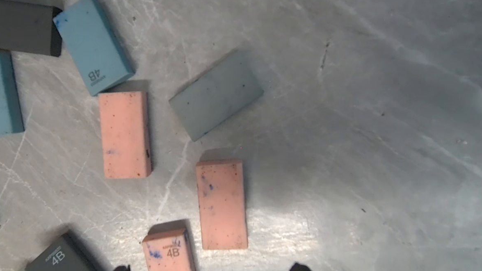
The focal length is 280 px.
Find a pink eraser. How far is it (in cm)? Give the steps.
Position in the image: (123, 106)
Edge pixels: (102, 136), (148, 134)
Apparent span = √((148 - 102)² + (136 - 134)²) = 46 px
Real span ≈ 2.6 cm
Distance = focal length × real span / apparent span = 280 × 2.6 / 46 = 15.8 cm
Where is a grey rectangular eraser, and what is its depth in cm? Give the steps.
Position in the image: (227, 87)
Edge pixels: (179, 120), (250, 71)
Apparent span = √((250 - 179)² + (120 - 71)²) = 86 px
Real span ≈ 4.3 cm
Distance = focal length × real span / apparent span = 280 × 4.3 / 86 = 14.0 cm
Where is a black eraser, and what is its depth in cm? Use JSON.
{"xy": [17, 26], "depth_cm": 15.2}
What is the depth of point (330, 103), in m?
0.14
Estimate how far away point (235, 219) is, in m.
0.15
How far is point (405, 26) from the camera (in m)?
0.14
